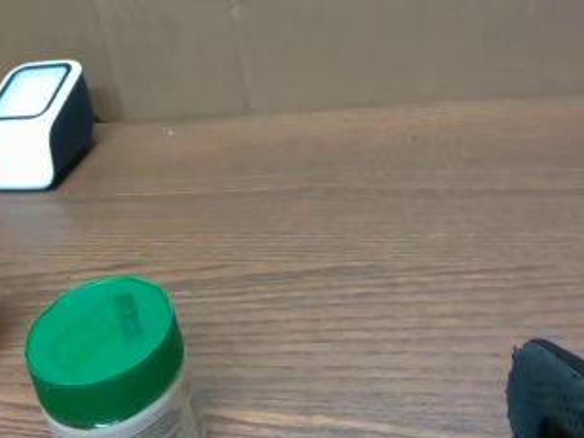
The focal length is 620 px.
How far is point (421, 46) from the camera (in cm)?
58.6
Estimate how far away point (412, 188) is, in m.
0.475
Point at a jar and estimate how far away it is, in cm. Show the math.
Location: (105, 342)
Edges: (41, 408), (187, 372)
Size in pixels = sqrt((187 - 41)^2 + (408 - 372)^2) = 150 px
Physical size ≈ 6.1 cm
Distance from the camera = focal length * physical size / size in pixels = 620 * 6.1 / 150 = 25.2 cm
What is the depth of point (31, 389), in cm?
35.4
